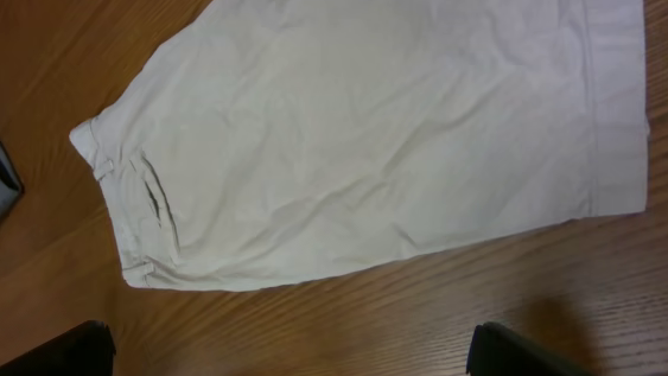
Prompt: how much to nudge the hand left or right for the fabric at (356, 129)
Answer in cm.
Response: right by 5.8

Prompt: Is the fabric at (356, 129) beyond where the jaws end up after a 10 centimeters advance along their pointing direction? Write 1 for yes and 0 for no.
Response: 1

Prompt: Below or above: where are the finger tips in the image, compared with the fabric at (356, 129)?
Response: below

